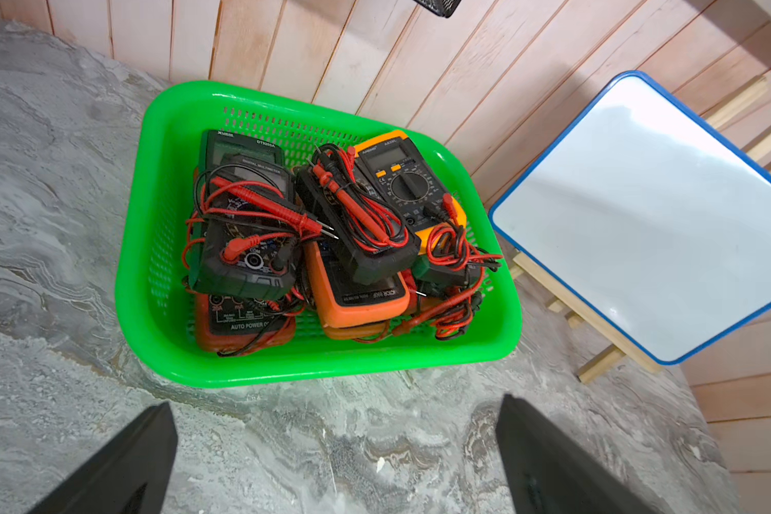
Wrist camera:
What is the distance that the fingertips are from the orange multimeter near (350, 305)? [millimetres] Number only.
181
Need to align with the green basket near (192, 108): what's my horizontal and vertical correction? [millimetres] Number only. Use signs: + is right and up.
(-137, 28)
Along the approach axis only, how far from the fingertips to the green basket near (192, 108)? [millimetres] Number only.
276
